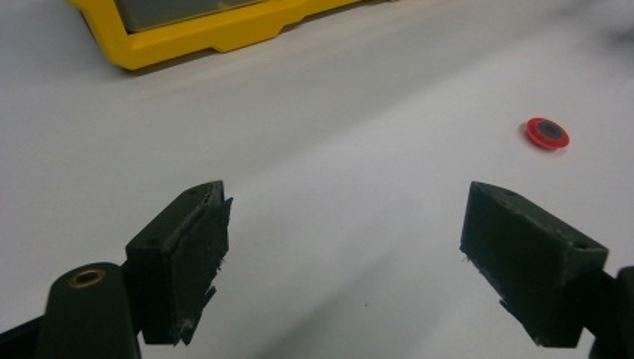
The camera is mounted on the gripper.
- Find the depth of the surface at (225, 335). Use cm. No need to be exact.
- 14 centimeters
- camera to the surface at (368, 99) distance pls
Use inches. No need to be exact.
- 9 inches
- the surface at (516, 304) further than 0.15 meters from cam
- no
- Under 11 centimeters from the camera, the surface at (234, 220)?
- no
